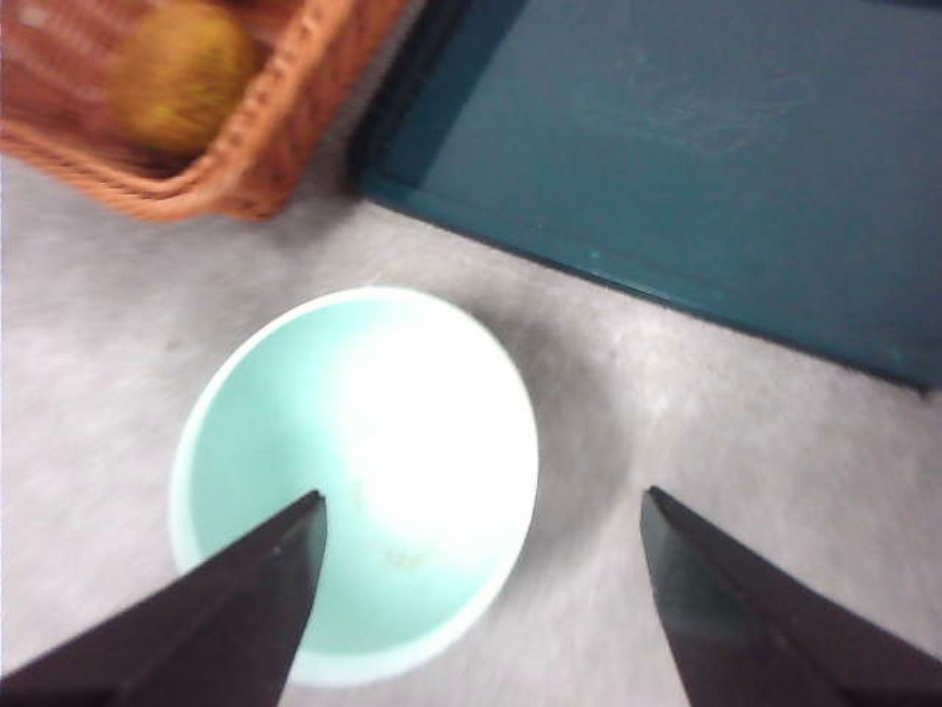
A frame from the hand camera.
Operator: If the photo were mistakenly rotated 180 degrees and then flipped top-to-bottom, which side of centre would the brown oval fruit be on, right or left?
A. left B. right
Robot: B
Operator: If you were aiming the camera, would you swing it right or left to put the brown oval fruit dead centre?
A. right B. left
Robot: B
